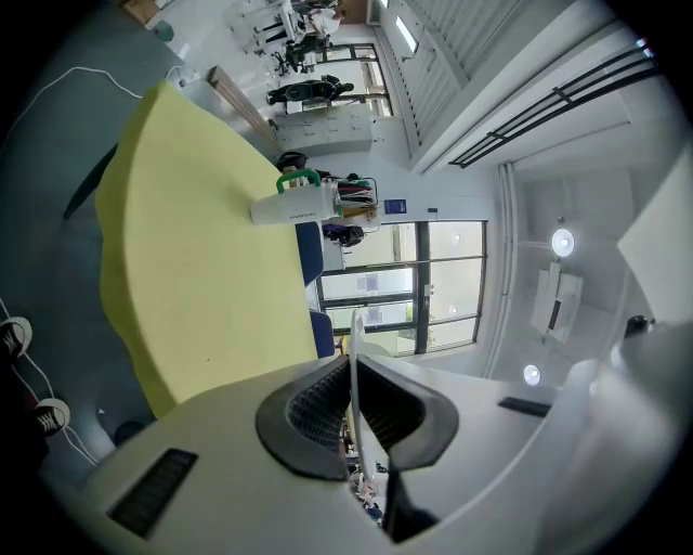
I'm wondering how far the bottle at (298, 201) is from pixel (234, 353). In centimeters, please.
36.6

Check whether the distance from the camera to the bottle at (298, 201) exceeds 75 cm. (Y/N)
N

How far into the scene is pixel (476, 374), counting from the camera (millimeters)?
4025

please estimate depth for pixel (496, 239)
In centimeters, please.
320.8

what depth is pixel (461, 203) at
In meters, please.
3.106

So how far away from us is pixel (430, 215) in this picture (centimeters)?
317.7

